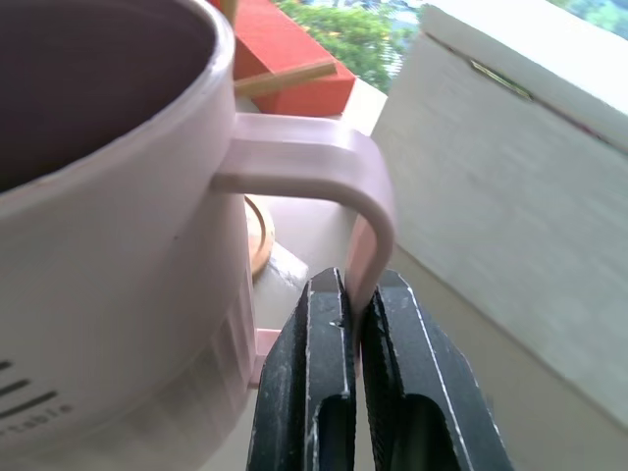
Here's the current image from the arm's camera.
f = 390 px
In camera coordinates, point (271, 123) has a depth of 6.8 cm.
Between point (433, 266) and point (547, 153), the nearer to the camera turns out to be point (547, 153).
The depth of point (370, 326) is 7.5 cm.
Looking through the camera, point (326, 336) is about 6.6 cm away.
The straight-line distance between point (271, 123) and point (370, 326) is 4.3 cm.
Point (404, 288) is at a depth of 7.6 cm.
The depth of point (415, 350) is 6.4 cm.
